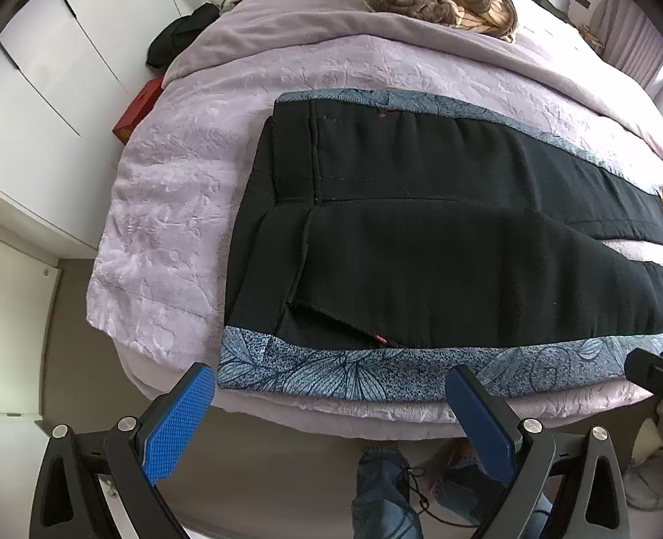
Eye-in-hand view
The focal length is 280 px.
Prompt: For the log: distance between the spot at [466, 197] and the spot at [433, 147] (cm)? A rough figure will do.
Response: Roughly 7 centimetres.

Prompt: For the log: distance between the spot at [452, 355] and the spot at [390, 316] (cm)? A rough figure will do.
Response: Roughly 5 centimetres.

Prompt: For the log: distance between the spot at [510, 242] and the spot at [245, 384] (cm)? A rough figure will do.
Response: Roughly 23 centimetres.

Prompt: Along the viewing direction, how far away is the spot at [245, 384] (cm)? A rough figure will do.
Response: Roughly 18 centimetres.

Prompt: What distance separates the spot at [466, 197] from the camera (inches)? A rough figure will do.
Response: Roughly 9 inches.

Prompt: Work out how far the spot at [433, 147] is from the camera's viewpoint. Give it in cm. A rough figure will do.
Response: Roughly 26 centimetres.

